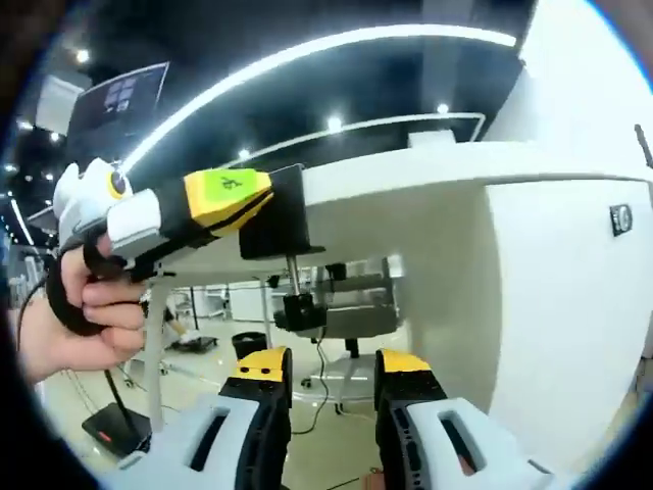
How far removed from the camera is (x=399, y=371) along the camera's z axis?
80 mm

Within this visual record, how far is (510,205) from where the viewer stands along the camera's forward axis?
3.90 inches

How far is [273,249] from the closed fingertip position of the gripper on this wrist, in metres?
0.07

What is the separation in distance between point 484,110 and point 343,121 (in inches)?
95.05

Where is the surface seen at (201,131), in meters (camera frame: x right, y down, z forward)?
(-2.094, -1.779, 2.508)

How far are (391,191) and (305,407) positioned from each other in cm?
110.3

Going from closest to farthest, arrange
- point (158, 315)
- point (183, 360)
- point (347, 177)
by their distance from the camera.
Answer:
1. point (347, 177)
2. point (158, 315)
3. point (183, 360)

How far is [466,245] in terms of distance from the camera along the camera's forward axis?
0.15 meters

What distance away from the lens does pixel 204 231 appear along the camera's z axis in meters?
0.11

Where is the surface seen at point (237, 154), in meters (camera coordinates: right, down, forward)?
(-1.786, -1.641, 3.336)

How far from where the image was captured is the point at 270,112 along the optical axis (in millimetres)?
2572

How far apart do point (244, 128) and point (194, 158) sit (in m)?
1.23

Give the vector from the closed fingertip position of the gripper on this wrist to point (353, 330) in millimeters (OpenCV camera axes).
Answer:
(67, 332, 810)

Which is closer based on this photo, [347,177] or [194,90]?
[347,177]

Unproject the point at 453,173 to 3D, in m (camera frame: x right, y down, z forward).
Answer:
(0.066, -0.041, 0.104)

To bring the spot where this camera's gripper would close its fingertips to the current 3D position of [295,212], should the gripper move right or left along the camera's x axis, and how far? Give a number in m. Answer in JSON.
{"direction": "left", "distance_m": 0.035}

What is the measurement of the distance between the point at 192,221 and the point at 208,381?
153.0 cm

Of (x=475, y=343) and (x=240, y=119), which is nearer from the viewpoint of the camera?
(x=475, y=343)

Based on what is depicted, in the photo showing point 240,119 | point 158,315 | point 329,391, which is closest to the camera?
point 158,315

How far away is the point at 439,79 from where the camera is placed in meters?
2.01

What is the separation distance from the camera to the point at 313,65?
1.87m

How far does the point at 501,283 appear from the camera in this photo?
10.2cm

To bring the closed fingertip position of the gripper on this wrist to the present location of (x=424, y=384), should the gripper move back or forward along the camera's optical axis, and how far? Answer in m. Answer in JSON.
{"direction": "back", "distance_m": 0.060}

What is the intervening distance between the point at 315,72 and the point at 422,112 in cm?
178.9

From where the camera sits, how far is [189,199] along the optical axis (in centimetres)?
8.7

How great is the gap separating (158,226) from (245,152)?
3.90 metres

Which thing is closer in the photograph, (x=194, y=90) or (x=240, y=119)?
(x=194, y=90)
